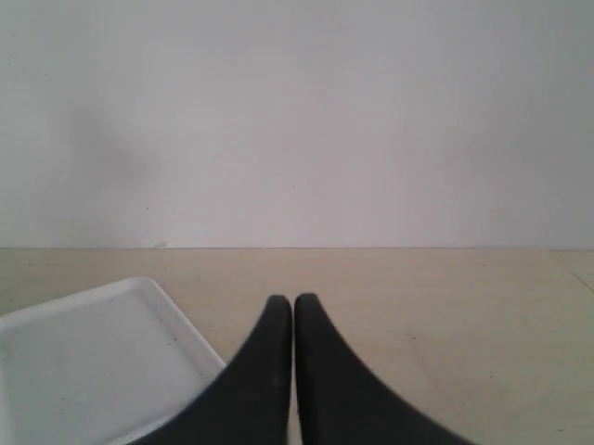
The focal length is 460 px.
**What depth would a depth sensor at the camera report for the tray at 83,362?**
about 46.7 cm

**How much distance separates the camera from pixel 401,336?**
about 51.2 cm

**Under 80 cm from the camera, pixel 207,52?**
yes

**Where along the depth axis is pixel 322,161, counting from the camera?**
about 67.4 cm

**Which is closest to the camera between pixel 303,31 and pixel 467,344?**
pixel 467,344

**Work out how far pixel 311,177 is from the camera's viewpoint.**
about 68.3 cm

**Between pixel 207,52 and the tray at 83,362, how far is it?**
about 40.7 cm

